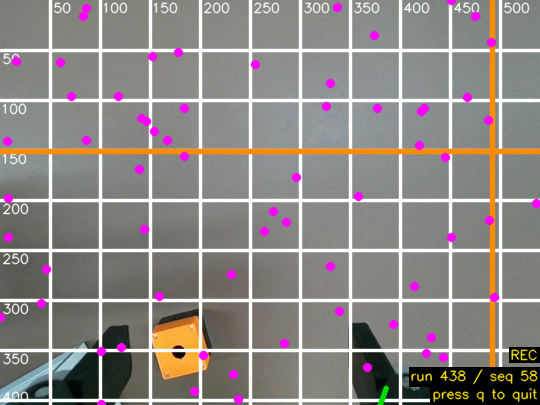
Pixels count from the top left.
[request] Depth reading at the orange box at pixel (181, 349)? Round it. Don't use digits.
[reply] fifty-nine centimetres
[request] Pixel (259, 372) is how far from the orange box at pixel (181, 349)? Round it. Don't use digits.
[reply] fifteen centimetres
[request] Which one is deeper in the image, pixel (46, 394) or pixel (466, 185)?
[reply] pixel (466, 185)
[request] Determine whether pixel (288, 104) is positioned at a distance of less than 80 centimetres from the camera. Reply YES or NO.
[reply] YES
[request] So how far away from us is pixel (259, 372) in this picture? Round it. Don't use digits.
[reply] sixty-five centimetres
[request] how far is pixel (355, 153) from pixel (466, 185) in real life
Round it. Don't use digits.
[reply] nineteen centimetres
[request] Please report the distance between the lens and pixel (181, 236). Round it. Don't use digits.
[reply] sixty-two centimetres
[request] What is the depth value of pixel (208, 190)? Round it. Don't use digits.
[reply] sixty-two centimetres
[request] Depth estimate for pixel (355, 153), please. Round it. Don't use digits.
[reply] sixty-one centimetres
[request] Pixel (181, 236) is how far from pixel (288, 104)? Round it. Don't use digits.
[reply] twenty-eight centimetres
